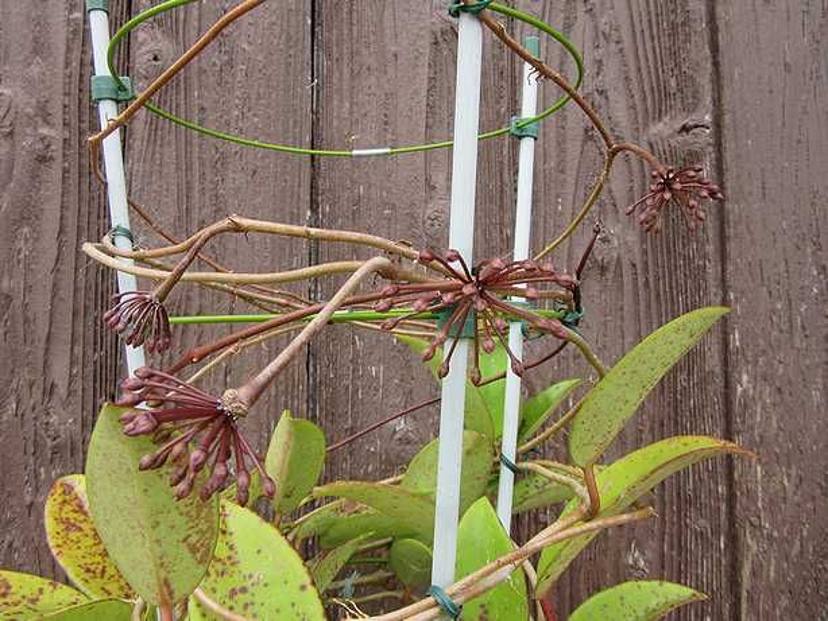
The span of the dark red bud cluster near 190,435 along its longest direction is 7cm.
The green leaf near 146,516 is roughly 5cm across.
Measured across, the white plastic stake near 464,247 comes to 1cm.
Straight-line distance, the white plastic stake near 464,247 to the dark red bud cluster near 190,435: 16cm.
